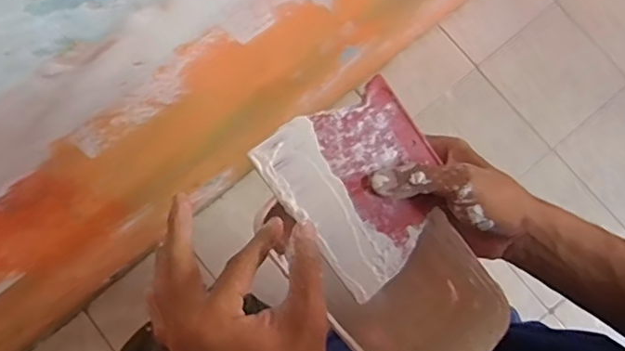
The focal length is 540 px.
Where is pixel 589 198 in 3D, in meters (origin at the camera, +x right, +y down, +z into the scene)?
(0.733, 0.060, 1.422)

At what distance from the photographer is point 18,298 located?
1128mm

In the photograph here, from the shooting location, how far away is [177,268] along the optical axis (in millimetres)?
320

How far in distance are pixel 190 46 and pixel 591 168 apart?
119.1cm

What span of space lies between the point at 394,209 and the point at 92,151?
0.473m

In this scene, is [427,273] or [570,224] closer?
[570,224]

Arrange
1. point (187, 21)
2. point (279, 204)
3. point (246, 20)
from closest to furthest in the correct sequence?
point (279, 204)
point (187, 21)
point (246, 20)

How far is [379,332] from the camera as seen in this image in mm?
430

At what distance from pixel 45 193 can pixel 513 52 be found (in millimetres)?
1247

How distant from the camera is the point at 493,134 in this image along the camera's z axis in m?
1.458

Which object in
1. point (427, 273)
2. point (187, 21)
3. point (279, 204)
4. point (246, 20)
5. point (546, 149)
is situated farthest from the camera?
point (546, 149)

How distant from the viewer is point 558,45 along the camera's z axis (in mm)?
1512

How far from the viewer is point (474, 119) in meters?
1.460

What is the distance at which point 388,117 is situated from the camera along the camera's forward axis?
0.371m

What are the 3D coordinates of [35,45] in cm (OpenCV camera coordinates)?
(-23.4, -11.0, 46.8)

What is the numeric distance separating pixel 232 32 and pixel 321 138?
37.8 cm

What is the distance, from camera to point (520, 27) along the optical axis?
4.929 ft

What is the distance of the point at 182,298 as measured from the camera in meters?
0.311

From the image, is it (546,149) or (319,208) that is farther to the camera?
(546,149)

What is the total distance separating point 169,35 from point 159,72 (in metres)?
0.063

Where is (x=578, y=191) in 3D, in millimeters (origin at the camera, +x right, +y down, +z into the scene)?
(706, 43, 1427)

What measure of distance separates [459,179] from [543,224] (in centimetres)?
7.4
